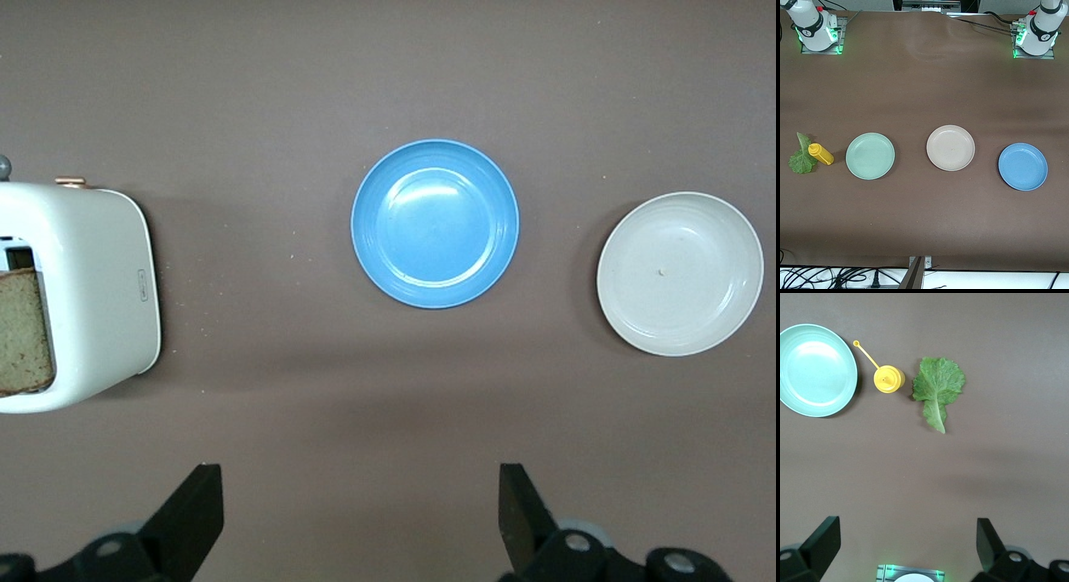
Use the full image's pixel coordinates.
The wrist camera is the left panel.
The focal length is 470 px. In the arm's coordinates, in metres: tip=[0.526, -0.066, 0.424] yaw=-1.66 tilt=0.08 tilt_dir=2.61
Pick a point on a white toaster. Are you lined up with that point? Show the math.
White toaster: pixel (85, 296)
Where the gripper would land: (395, 292)
Error right in the image ≈ -0.298 m
Error up in the image ≈ 0.019 m
Image right, in the arm's axes = (cos(yaw), sin(yaw)) = (cos(-1.66), sin(-1.66)) = (-0.089, -0.996)
Image up, in the arm's axes = (-sin(yaw), cos(yaw)) = (0.996, -0.089)
Move = error right × image right + error up × image up = -0.298 × (-0.089, -0.996) + 0.019 × (0.996, -0.089) = (0.045, 0.295) m
New position = tip + move = (0.526, -0.066) + (0.045, 0.295) = (0.571, 0.229) m
Distance to move = √(0.045² + 0.295²) = 0.298 m
Lined up (within 0.02 m)? 0.298 ≥ 0.02, so no
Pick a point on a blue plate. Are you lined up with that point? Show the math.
Blue plate: pixel (434, 224)
Where the gripper would land: (395, 292)
Error right in the image ≈ 0.049 m
Error up in the image ≈ 0.080 m
Image right, in the arm's axes = (cos(yaw), sin(yaw)) = (cos(-1.66), sin(-1.66)) = (-0.089, -0.996)
Image up, in the arm's axes = (-sin(yaw), cos(yaw)) = (0.996, -0.089)
Move = error right × image right + error up × image up = 0.049 × (-0.089, -0.996) + 0.080 × (0.996, -0.089) = (0.075, -0.056) m
New position = tip + move = (0.526, -0.066) + (0.075, -0.056) = (0.601, -0.122) m
Distance to move = √(0.075² + (-0.056)²) = 0.094 m
Lined up (within 0.02 m)? 0.094 ≥ 0.02, so no
